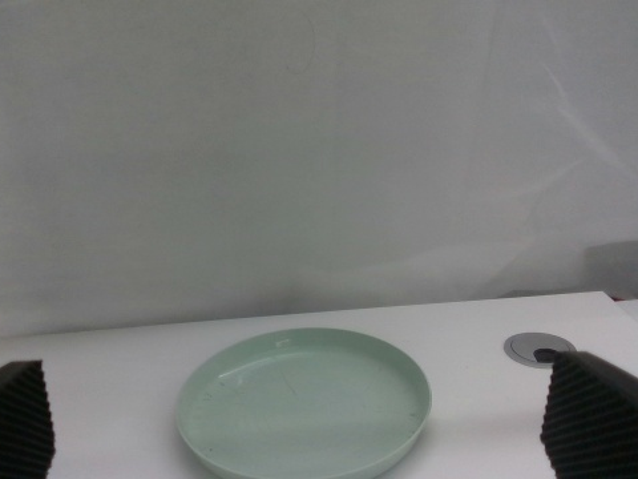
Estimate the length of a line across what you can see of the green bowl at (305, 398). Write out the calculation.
Real size ≈ 18.5 cm
Edges: (178, 403), (431, 403)
Apparent size = 431 - 178 = 253 px
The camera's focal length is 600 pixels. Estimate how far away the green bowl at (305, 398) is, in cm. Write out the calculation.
Depth = focal length × real size / apparent size = 600 × 18.5 / 253 = 43.9 cm
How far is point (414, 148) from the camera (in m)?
0.583
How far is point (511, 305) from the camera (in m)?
0.594
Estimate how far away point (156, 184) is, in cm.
57.4
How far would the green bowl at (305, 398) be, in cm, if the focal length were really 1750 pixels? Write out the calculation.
Depth = focal length × real size / apparent size = 1750 × 18.5 / 253 = 128.0 cm
